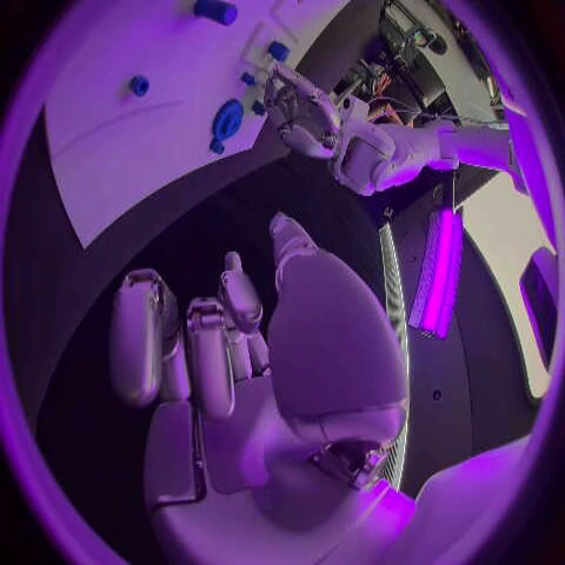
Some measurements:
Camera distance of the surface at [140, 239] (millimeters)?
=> 217
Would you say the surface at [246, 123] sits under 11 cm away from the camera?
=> nope
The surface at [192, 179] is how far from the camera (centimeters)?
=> 25.6
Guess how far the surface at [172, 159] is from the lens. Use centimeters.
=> 16.9
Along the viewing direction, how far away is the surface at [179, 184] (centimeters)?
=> 23.0
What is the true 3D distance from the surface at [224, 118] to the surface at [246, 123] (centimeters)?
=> 9.6
